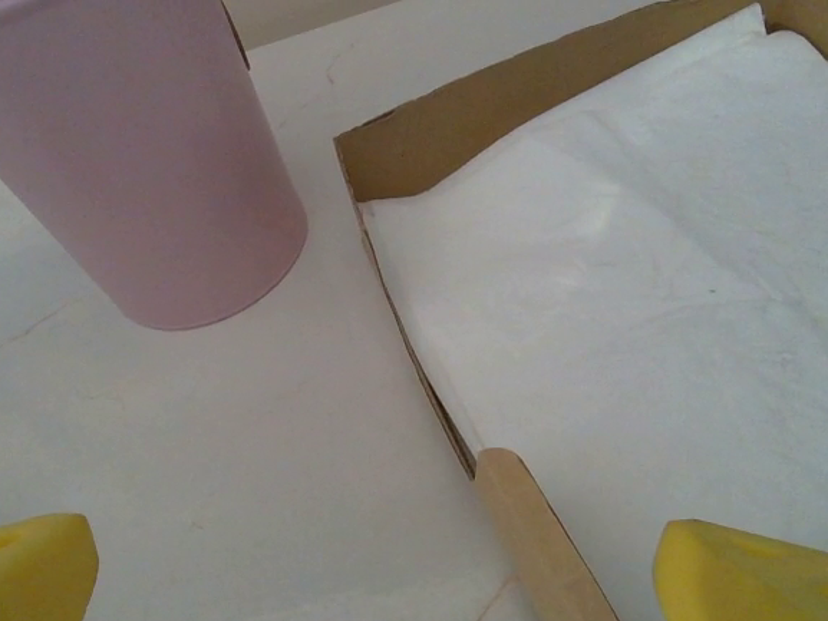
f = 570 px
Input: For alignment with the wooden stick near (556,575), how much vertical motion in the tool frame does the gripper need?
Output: 24 mm down
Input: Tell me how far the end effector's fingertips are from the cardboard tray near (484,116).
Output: 201 mm
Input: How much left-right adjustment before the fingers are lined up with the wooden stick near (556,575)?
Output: 38 mm right
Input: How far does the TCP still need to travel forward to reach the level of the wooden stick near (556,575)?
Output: 15 mm
